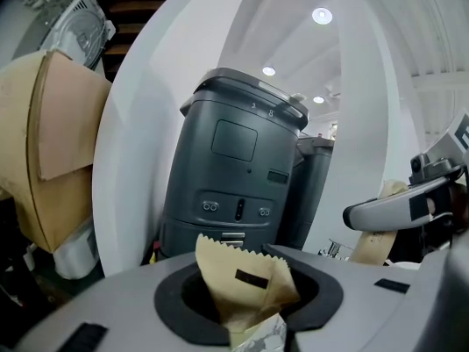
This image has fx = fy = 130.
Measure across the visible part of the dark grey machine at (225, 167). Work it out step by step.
True size ~ 49.6 cm
Edge pixels: (173, 158), (290, 179)
Size in pixels = sqrt((290 - 173)**2 + (179 - 158)**2) = 119 px
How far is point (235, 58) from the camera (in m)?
3.886
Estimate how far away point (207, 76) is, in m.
0.380
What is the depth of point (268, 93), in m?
0.416
